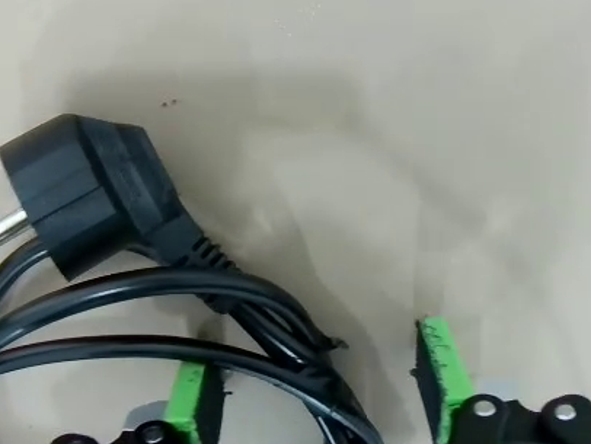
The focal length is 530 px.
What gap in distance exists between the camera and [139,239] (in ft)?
0.397

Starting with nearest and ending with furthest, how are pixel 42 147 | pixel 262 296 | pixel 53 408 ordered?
1. pixel 42 147
2. pixel 262 296
3. pixel 53 408

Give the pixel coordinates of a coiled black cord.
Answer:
[293,320]

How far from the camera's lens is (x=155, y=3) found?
0.126 meters

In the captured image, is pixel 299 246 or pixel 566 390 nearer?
pixel 299 246

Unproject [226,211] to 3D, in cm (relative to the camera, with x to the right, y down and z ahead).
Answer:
(-1.9, -0.3, 14.5)

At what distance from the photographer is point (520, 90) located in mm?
141

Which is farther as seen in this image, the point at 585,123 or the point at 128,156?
the point at 585,123

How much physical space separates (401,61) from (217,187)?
6.1 cm

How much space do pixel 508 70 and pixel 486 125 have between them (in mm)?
18

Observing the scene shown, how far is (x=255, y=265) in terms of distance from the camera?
15.0 centimetres

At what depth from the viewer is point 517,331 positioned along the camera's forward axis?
166mm

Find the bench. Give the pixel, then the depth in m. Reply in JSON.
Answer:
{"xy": [466, 51], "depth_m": 0.137}

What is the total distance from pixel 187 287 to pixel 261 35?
6.7cm

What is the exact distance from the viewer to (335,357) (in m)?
0.162

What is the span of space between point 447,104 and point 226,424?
122mm

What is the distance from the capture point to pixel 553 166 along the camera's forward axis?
0.490 ft

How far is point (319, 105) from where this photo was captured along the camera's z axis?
13.8cm

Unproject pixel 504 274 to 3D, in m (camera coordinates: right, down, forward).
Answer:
(0.066, 0.017, 0.158)
